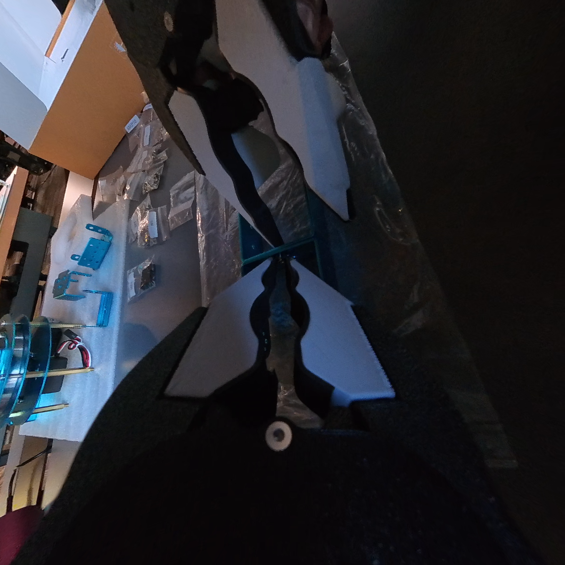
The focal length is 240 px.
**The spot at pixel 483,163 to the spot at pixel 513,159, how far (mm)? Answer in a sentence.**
Taking depth into account, the spot at pixel 483,163 and the spot at pixel 513,159 are 11 mm apart.

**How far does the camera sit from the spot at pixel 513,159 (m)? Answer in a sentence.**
From where the picture was taken, the spot at pixel 513,159 is about 0.115 m away.

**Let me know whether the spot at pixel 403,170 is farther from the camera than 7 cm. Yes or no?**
Yes.

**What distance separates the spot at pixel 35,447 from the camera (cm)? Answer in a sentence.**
The spot at pixel 35,447 is at a depth of 34.3 cm.

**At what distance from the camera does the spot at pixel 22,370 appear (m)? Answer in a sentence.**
Measured from the camera, the spot at pixel 22,370 is 0.236 m away.

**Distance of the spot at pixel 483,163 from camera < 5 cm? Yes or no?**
No.

